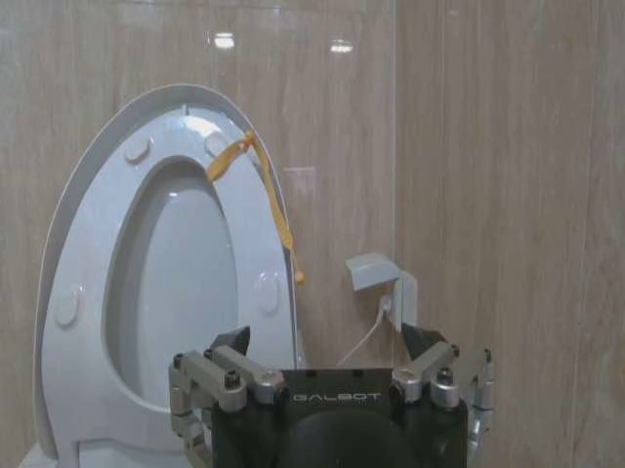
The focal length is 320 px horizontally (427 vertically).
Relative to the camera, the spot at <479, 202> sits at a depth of 49.9 cm.
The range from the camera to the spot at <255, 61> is 80.6 cm.
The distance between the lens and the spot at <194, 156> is 52.9 cm.
